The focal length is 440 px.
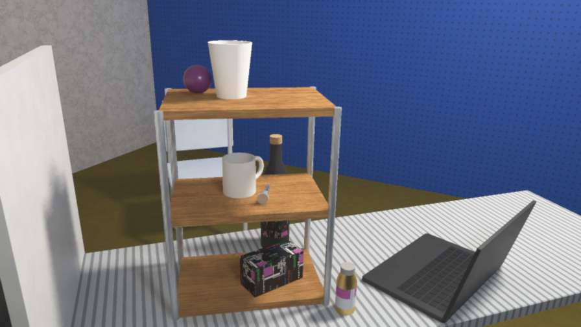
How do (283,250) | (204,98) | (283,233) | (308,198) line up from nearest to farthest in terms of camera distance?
(204,98), (308,198), (283,250), (283,233)

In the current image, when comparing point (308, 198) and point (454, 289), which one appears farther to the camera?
point (454, 289)

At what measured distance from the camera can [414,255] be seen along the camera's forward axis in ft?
3.66

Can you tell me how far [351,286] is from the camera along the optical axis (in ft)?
2.92

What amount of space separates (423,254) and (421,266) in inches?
2.25

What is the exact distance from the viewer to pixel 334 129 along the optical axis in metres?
0.81

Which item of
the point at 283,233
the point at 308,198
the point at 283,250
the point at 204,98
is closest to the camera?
the point at 204,98

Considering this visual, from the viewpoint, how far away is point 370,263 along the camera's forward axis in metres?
1.10

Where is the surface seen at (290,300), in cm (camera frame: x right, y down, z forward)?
(0.1, 28.9, 93.3)

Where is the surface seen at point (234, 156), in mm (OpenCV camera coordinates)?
(-121, -16, 953)

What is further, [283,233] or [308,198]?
[283,233]

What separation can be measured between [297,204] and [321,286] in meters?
0.22

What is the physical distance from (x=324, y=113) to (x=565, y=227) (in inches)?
37.22

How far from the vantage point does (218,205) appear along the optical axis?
2.889 ft

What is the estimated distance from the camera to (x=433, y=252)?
113.1cm

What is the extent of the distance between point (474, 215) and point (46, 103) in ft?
3.91

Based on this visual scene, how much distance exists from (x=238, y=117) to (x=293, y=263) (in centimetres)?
37.6

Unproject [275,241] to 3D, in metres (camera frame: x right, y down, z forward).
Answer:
(-0.039, 0.199, 1.132)

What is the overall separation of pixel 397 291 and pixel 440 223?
0.41 m

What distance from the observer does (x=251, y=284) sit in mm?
936

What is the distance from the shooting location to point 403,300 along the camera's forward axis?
95.4 cm

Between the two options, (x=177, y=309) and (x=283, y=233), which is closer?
(x=177, y=309)

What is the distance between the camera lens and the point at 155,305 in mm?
933
